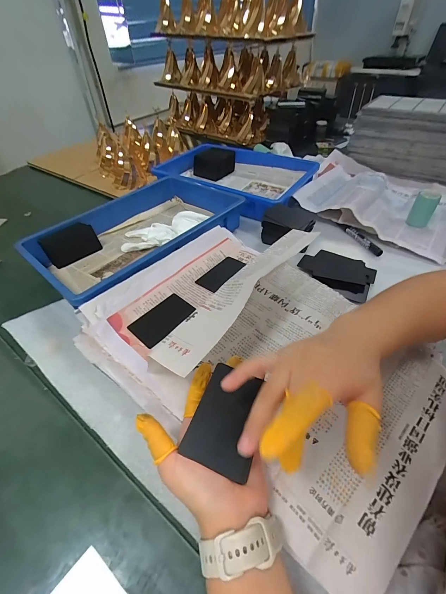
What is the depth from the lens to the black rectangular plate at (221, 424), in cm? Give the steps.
Opposite edges: (255, 377), (213, 471)
Real size across the line of sight ≈ 9.4 cm
Size in pixels = √((255 − 213)² + (471 − 377)²) = 103 px
Focal length ≈ 280 px
Distance from the camera = focal length × real size / size in pixels = 280 × 9.4 / 103 = 25.6 cm
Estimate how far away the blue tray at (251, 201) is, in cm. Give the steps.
Opposite edges: (154, 167), (295, 192)
Real size across the line of sight ≈ 36.7 cm
Size in pixels = √((295 − 154)² + (192 − 167)²) = 143 px
Distance from the camera = focal length × real size / size in pixels = 280 × 36.7 / 143 = 71.9 cm
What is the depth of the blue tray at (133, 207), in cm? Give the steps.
Opposite edges: (54, 288), (241, 197)
Real size across the line of sight ≈ 40.4 cm
Size in pixels = √((241 − 54)² + (288 − 197)²) = 208 px
Distance from the camera = focal length × real size / size in pixels = 280 × 40.4 / 208 = 54.4 cm
